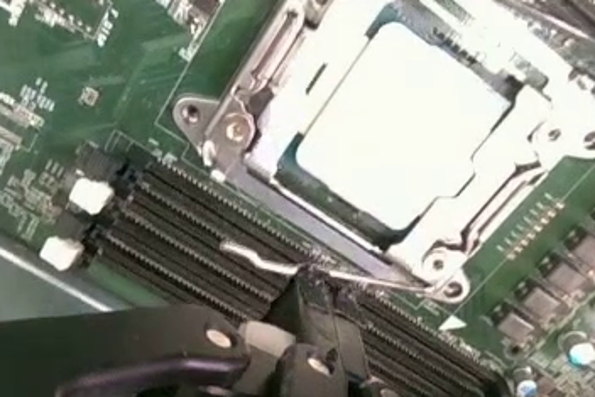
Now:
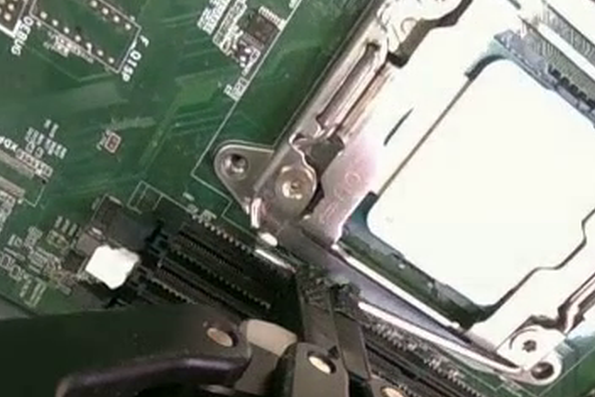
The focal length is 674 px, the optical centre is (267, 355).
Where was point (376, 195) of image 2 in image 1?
[302, 135]
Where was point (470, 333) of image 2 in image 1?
[389, 255]
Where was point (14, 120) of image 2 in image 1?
[12, 79]
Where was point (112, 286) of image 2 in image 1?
[91, 212]
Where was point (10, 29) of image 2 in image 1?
[8, 5]
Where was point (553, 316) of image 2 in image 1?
[457, 240]
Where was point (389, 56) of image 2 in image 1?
[305, 22]
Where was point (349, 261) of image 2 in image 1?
[285, 193]
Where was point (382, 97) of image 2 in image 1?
[302, 55]
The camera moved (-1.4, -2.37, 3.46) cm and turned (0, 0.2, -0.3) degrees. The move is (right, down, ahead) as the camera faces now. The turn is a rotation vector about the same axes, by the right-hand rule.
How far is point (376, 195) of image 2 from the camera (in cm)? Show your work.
Match in image 1: (302, 135)
Lens distortion: small
With the camera's turn undone = (302, 135) rotated by (0, -0.2, 0.3) degrees = (301, 135)
Parallax in x = 301 − 376 = -75 px
Pixels from centre = 301 − 267 = 34 px
Depth = (focal length × move right − pixels from centre × move ahead) / parallax = (674 × (-1.4) − 34 × 3.46) / (-75) = (-943.6 − 117.64) / (-75) = -1061.24 / (-75) = 14.1 cm
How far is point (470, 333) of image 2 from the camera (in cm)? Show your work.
Match in image 1: (389, 255)
Lens distortion: small
With the camera's turn undone = (389, 255) rotated by (0, -0.2, 0.3) degrees = (387, 256)
Parallax in x = 387 − 470 = -83 px
Pixels from centre = 387 − 267 = 120 px
Depth = (focal length × move right − pixels from centre × move ahead) / parallax = (674 × (-1.4) − 120 × 3.46) / (-83) = (-943.6 − 415.2) / (-83) = -1358.8 / (-83) = 16.4 cm
